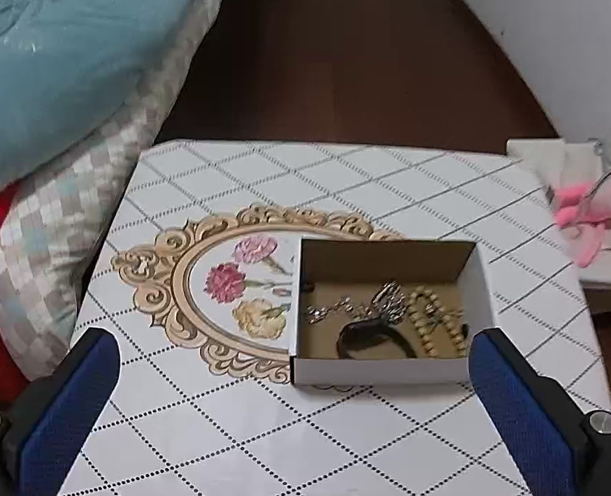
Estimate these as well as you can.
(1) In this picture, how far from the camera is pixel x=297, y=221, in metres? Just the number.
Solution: 0.506
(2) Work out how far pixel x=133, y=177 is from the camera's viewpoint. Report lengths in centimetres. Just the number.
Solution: 54.8
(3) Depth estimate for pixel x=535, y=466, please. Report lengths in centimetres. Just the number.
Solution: 7.5
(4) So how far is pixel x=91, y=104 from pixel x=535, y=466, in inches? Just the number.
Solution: 24.4
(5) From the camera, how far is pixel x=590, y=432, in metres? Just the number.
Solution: 0.067
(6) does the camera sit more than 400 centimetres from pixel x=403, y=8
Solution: no
